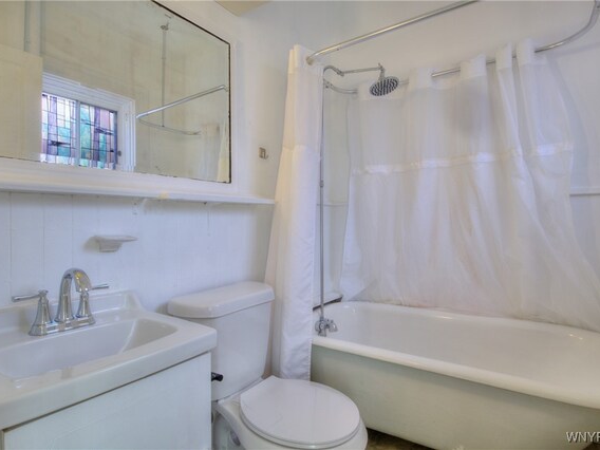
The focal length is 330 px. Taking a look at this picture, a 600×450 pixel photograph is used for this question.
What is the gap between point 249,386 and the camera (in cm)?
143

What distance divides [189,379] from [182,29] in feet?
4.69

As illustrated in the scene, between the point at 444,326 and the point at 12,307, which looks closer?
the point at 12,307

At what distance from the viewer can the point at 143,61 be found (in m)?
1.33

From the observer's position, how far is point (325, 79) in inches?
92.9

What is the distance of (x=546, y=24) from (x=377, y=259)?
162 cm

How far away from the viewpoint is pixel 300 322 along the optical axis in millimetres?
1656

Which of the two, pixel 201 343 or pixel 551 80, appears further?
pixel 551 80

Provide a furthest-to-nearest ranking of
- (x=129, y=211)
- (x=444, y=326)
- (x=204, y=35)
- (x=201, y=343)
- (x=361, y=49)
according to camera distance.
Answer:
(x=361, y=49) → (x=444, y=326) → (x=204, y=35) → (x=129, y=211) → (x=201, y=343)

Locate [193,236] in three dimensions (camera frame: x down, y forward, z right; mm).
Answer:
(49, 1462, -471)

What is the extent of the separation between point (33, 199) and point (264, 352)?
105cm

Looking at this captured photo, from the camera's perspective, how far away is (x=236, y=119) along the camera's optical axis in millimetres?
1684

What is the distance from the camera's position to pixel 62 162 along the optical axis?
1068mm

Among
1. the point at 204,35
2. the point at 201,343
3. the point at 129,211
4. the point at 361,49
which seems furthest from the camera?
the point at 361,49

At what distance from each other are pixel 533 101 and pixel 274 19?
1.48 m

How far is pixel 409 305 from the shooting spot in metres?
2.11

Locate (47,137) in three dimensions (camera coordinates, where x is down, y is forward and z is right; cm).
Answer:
(-28, 104, -81)

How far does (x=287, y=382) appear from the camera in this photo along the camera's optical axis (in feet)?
4.74

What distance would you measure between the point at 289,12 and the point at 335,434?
2259 mm

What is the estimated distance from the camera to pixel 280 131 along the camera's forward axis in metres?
1.98

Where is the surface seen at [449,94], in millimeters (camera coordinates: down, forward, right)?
(-769, 1986, 879)

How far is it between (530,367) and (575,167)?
3.51 feet

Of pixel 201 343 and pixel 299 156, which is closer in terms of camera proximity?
pixel 201 343
